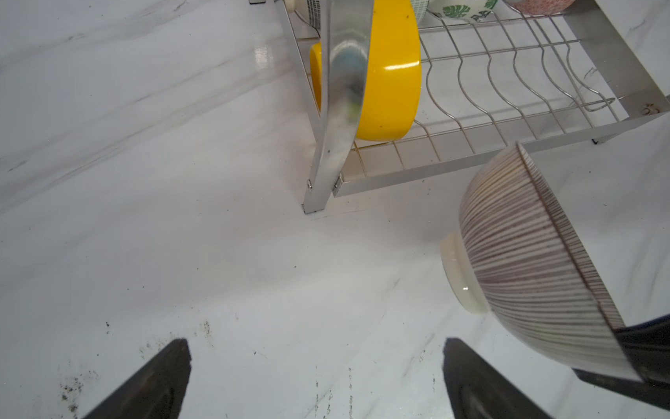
Pixel (208, 12) to the pinkish-brown ribbed bowl at (523, 262), how far in cm? Number only.
38.2
Find out if the orange-yellow bowl at (389, 78) is farther than 30 centimeters from the camera
Answer yes or no.
no
camera to the pinkish-brown ribbed bowl at (523, 262) distance pls
(in cm) Number only.
12.0
which one closer to camera, pixel (530, 217) or pixel (110, 146)?
pixel (530, 217)
Camera-wise, pixel (458, 106) or pixel (103, 313), which is closer?
pixel (103, 313)
i need the depth for pixel (248, 108)
(in cm) Number only.
27.6
Find the distance between pixel (208, 12) and the camera. (in cm) Number only.
30.3
Pixel (69, 210) is how far from the camera in cm? Number only.
21.4
